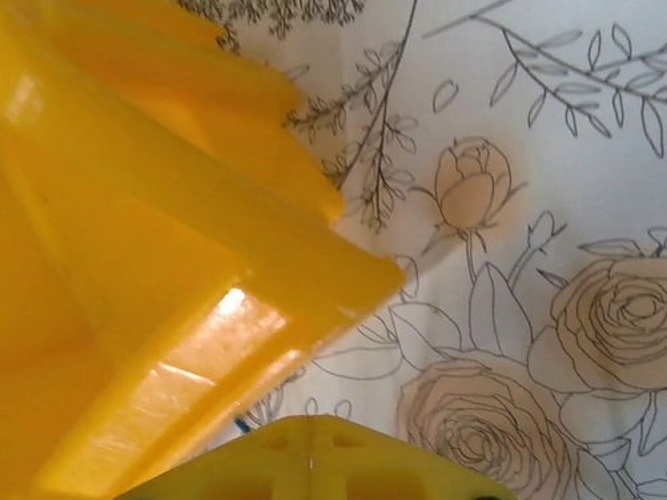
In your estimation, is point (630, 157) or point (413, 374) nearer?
point (630, 157)

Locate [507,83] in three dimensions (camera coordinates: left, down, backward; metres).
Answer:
(-0.035, -0.033, -0.104)

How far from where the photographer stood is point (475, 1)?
0.105 metres

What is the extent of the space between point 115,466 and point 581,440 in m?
0.104

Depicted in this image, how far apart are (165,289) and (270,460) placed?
0.092 m

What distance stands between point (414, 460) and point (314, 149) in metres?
0.079

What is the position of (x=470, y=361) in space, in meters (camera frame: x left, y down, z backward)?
(-0.030, 0.024, -0.116)

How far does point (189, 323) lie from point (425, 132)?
6.4 centimetres

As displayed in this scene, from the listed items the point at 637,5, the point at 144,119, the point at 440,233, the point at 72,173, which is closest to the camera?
the point at 144,119

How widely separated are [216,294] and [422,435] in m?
0.065

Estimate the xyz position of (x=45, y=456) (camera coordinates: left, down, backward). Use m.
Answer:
(0.076, 0.055, -0.133)

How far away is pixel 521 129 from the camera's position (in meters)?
0.104

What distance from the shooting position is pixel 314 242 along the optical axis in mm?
83

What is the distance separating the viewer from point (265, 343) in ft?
0.328

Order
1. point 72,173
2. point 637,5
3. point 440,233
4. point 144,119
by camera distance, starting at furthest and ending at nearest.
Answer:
point 72,173
point 440,233
point 637,5
point 144,119

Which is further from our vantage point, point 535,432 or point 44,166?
point 44,166

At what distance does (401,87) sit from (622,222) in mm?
52

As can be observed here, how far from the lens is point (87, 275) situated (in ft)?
0.563

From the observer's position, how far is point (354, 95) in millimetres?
121

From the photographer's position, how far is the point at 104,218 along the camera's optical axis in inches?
6.48

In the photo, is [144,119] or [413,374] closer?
[144,119]

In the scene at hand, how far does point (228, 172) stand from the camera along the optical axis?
7.3 centimetres

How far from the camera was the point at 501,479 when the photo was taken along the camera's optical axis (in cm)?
11.6
